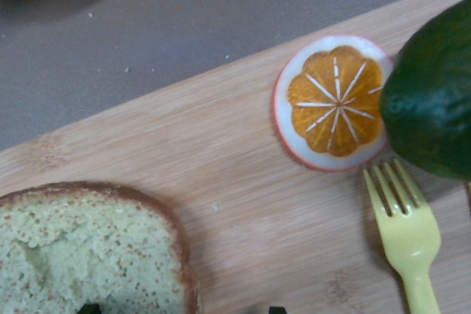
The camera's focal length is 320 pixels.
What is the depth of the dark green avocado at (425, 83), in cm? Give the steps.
Actual span ≈ 5.0 cm
Edges: (425, 25), (425, 169)
Span in the image = 169 - 25 = 144 px
Depth = focal length · actual span / span in the image = 320 · 5.0 / 144 = 11.1 cm
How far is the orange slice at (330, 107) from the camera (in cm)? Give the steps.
Actual span ≈ 5.8 cm
Edges: (326, 169), (336, 36)
Span in the image = √((336 - 326)² + (169 - 36)²) = 133 px
Depth = focal length · actual span / span in the image = 320 · 5.8 / 133 = 14.0 cm
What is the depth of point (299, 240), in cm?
15.7
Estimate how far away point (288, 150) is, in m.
0.150
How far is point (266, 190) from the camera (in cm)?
15.3
